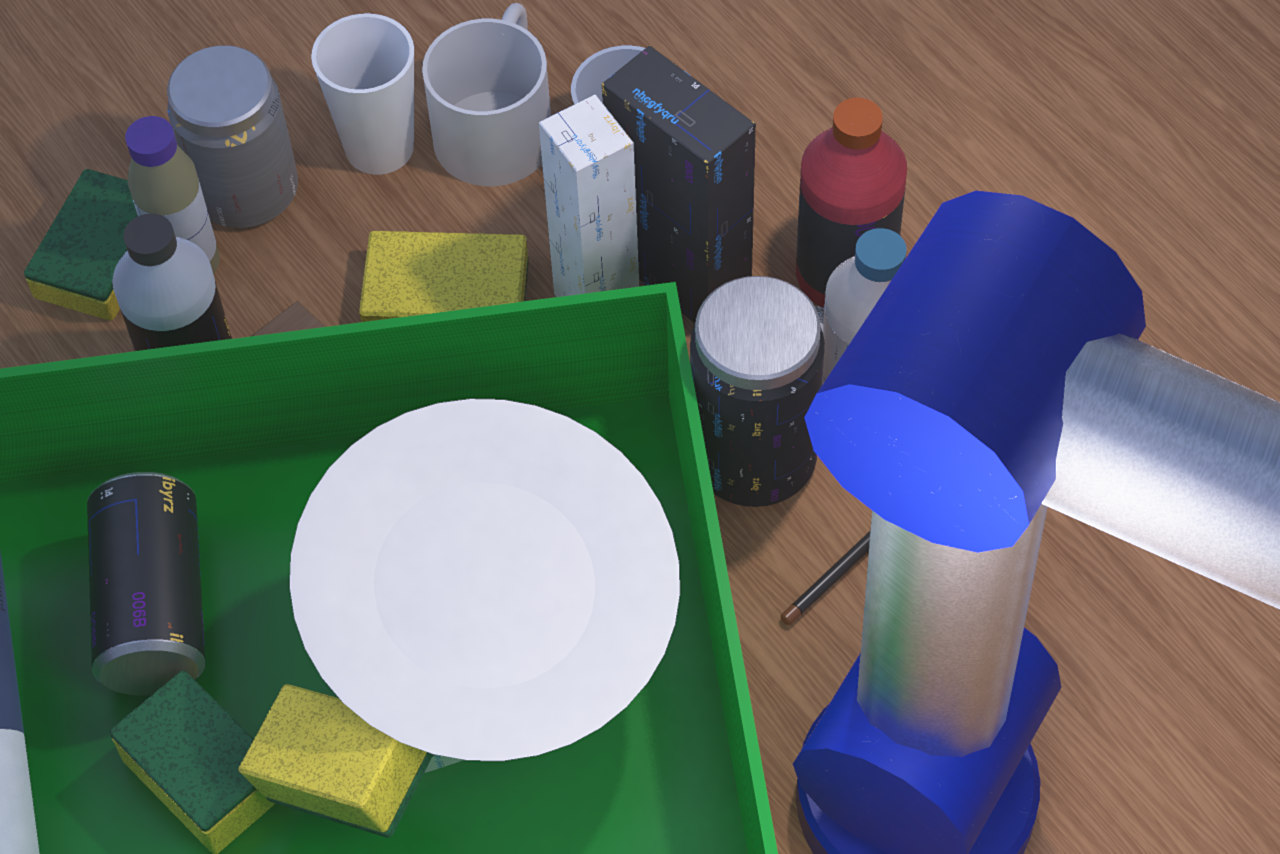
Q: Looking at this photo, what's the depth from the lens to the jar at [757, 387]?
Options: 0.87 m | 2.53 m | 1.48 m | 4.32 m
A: 1.48 m
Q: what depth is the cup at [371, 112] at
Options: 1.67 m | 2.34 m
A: 1.67 m
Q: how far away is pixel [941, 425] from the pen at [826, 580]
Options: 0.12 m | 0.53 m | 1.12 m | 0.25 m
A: 0.53 m
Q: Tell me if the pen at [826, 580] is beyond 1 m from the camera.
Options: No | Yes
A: Yes
